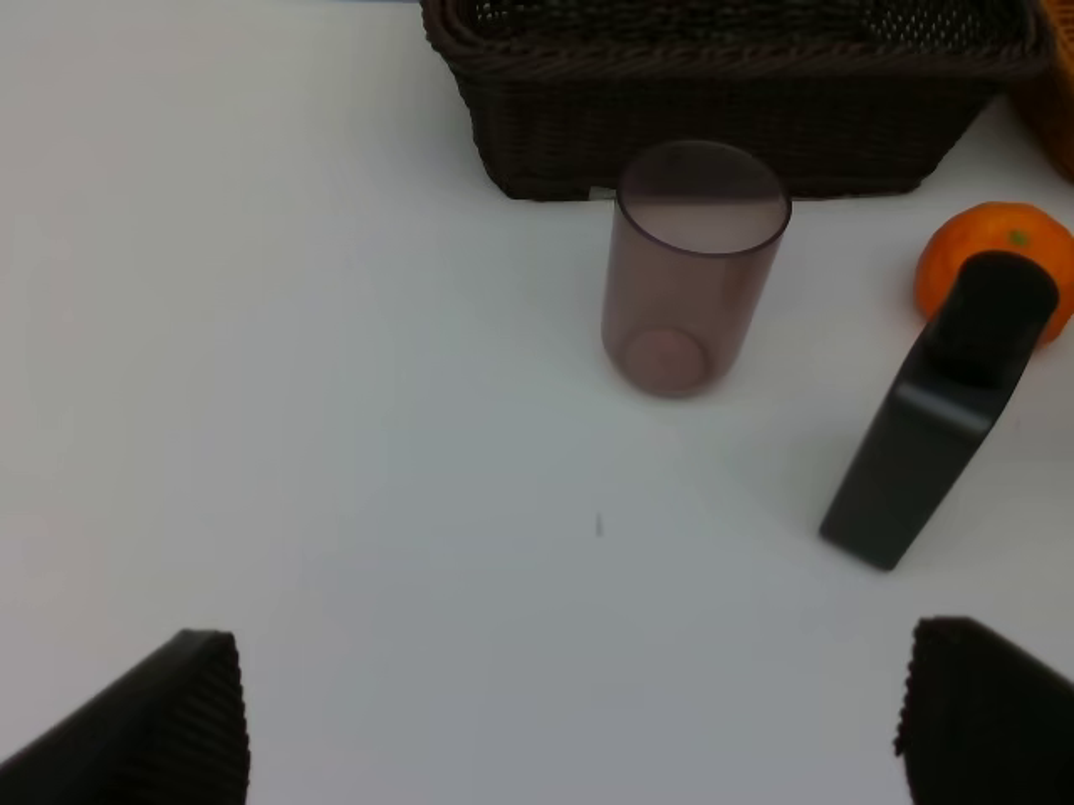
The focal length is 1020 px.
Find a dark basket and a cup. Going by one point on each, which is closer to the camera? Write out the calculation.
Dark basket: at (739, 86), depth ≈ 45.4 cm
Cup: at (692, 270), depth ≈ 38.6 cm
Compare the depths: 38.6 < 45.4
Answer: cup
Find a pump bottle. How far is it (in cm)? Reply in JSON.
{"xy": [940, 428], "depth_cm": 33.9}
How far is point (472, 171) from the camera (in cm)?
54.3
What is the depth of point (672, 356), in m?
0.43
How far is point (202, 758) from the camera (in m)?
0.10
